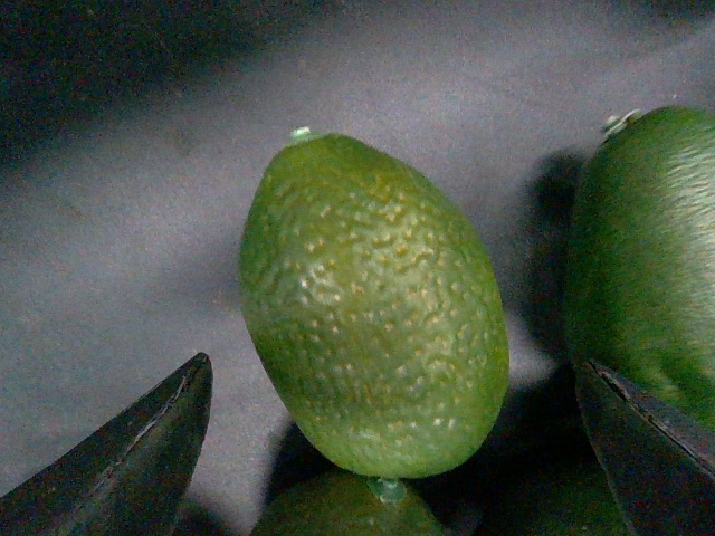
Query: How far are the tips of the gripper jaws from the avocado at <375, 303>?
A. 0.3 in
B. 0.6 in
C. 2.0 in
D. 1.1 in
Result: D
